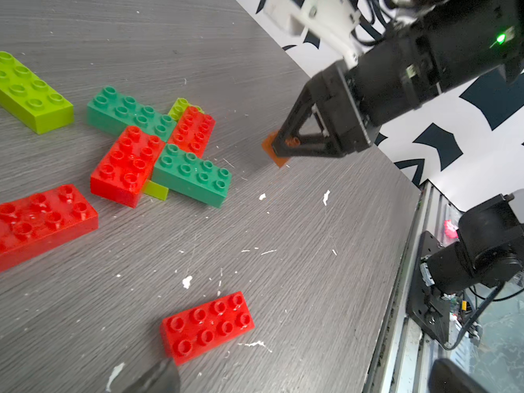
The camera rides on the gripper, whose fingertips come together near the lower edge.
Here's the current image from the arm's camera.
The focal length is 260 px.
The pinwheel cross seen at (161, 154) is on the left or the right of the end effector?
Answer:
That's left.
How far past the fingertips, in the pointing direction, is the pinwheel cross seen at (161, 154)? [inches]
Answer:
7.0 in or so.
In the tool frame, what's the up-or-down component of the offset to the pinwheel cross seen at (161, 154) from the tool axis? [inches]
Answer:
1.4 in up in the wrist view.
